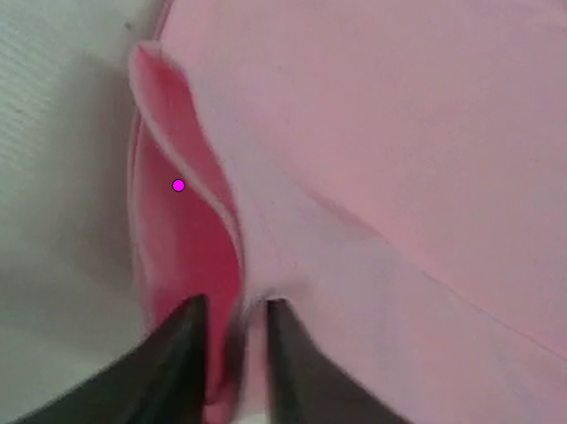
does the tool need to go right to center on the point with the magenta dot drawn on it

no

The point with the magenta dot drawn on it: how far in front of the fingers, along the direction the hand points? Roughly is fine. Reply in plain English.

2 inches more.

